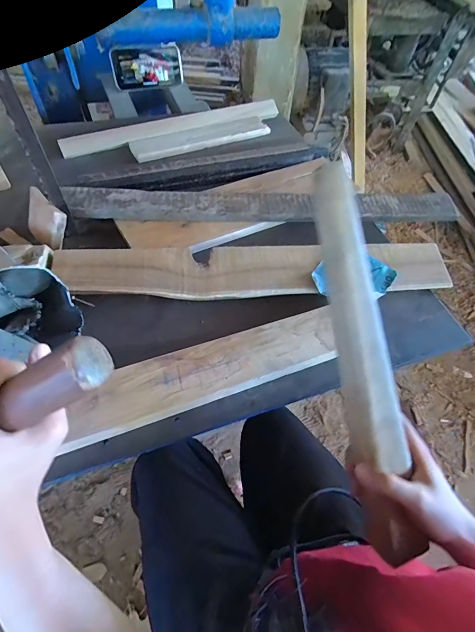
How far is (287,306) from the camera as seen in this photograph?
0.424 meters

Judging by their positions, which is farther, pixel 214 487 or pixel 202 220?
pixel 214 487

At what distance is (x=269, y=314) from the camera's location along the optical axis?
41.8 centimetres

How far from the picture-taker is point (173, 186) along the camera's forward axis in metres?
0.550

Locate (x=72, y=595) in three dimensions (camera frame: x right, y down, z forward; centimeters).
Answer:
(-11.3, 19.3, 23.1)

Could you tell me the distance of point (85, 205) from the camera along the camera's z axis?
0.460 metres

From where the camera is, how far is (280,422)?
0.663 metres

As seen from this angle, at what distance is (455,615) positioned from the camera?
20.9 centimetres

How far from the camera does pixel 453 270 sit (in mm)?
1638

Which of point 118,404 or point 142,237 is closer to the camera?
point 118,404

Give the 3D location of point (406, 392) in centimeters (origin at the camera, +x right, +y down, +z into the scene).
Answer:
(61.6, 27.9, 122.3)

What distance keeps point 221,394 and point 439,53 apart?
2264 millimetres

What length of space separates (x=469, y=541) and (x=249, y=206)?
0.453 meters

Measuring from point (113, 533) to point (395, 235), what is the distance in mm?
1741

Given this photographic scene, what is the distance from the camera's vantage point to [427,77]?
74.09 inches

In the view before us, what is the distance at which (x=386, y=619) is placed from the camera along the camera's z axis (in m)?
0.228

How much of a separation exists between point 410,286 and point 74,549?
100.0 cm

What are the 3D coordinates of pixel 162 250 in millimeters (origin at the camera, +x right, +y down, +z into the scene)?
(-98, -85, 437)

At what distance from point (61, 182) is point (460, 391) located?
140.7 centimetres

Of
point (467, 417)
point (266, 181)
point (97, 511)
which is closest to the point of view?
point (266, 181)

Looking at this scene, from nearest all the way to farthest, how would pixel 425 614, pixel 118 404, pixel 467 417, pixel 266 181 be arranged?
1. pixel 425 614
2. pixel 118 404
3. pixel 266 181
4. pixel 467 417

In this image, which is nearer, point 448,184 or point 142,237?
point 142,237

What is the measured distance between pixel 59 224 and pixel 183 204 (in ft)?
0.545
